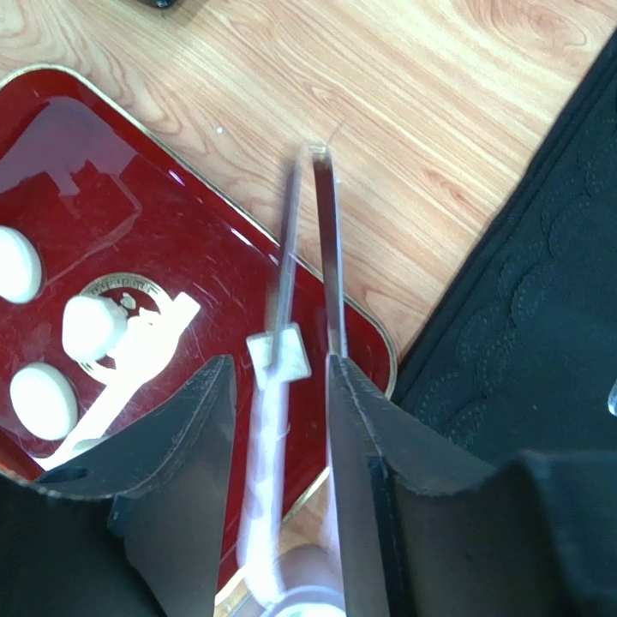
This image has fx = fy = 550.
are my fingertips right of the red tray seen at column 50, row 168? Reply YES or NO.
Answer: YES
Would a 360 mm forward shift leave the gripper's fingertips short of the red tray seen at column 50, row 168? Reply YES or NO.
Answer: NO
